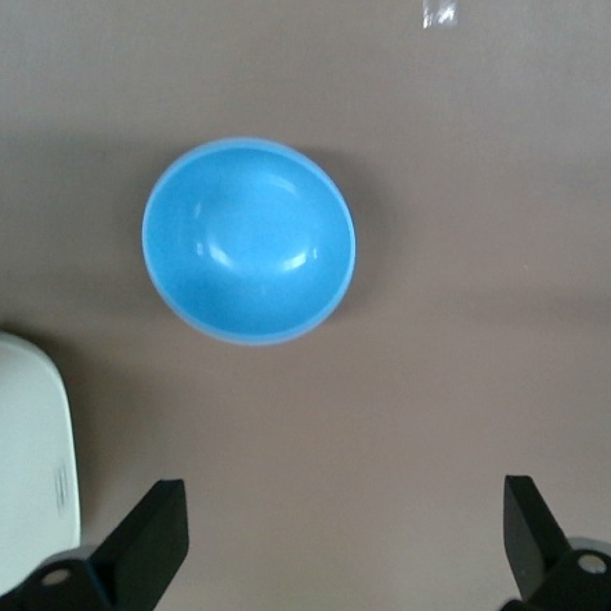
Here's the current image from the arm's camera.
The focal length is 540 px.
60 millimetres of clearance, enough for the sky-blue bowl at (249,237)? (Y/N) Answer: N
